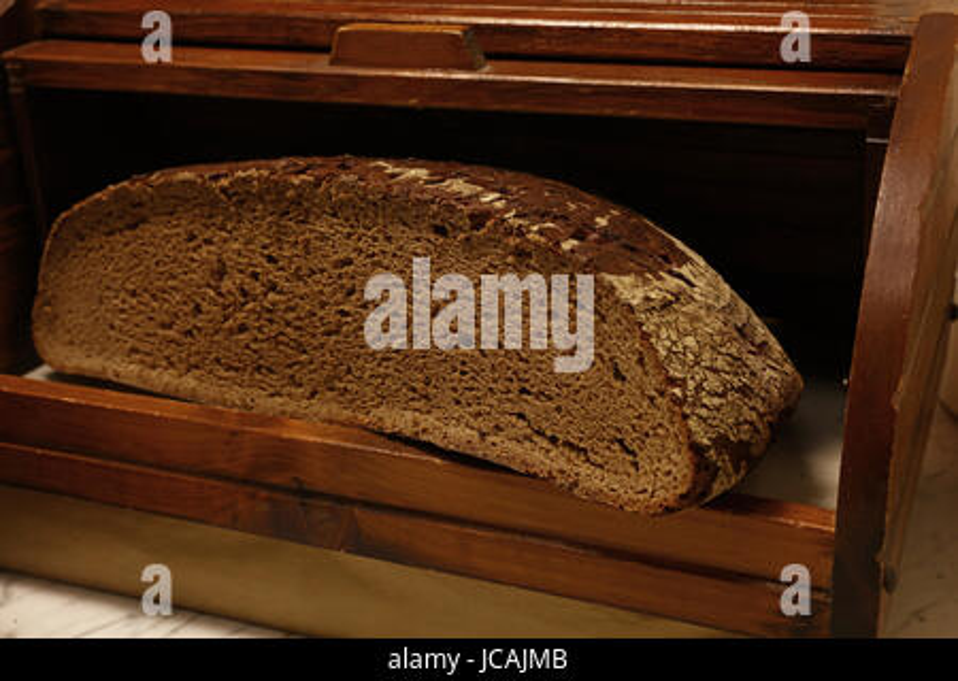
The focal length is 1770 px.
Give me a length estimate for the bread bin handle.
58 mm
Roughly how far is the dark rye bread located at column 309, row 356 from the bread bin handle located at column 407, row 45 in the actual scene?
129 mm
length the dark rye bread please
292 mm
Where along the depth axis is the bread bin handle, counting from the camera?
688 mm
